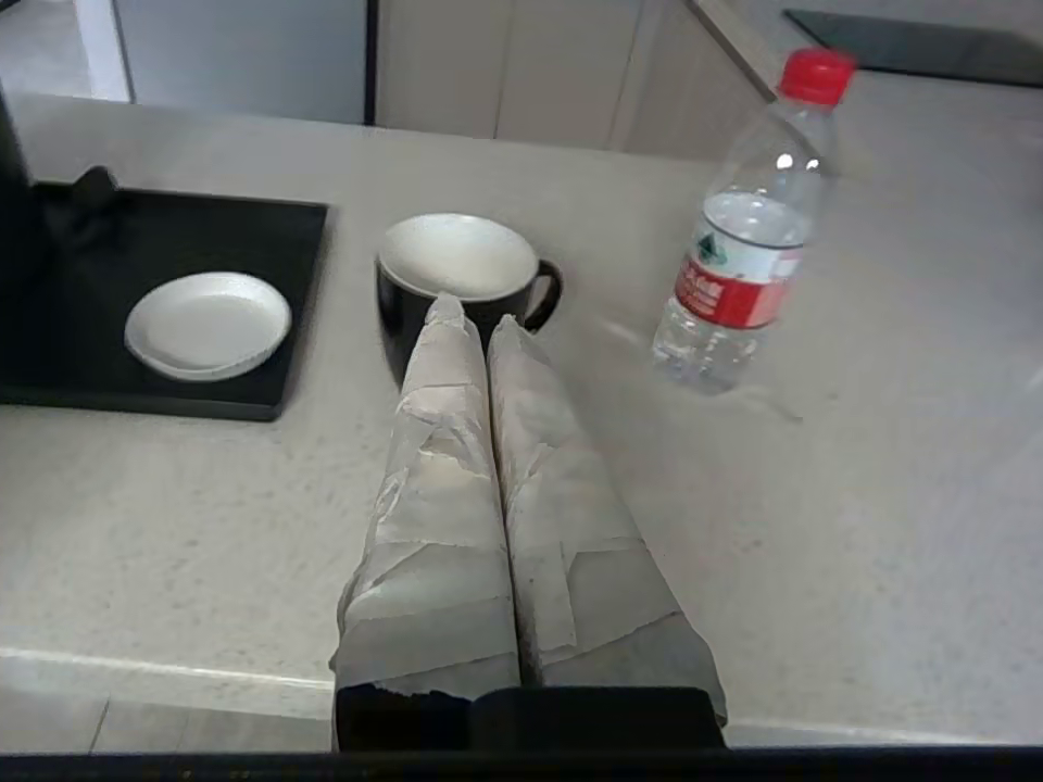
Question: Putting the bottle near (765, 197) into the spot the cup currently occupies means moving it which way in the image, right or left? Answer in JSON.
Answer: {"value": "left"}

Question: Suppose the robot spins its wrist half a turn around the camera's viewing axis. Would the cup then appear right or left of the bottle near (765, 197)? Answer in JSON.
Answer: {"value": "right"}

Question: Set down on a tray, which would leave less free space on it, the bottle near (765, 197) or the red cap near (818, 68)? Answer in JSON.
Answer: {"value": "the bottle"}

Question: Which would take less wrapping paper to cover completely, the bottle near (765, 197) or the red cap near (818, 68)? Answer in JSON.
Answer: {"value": "the red cap"}

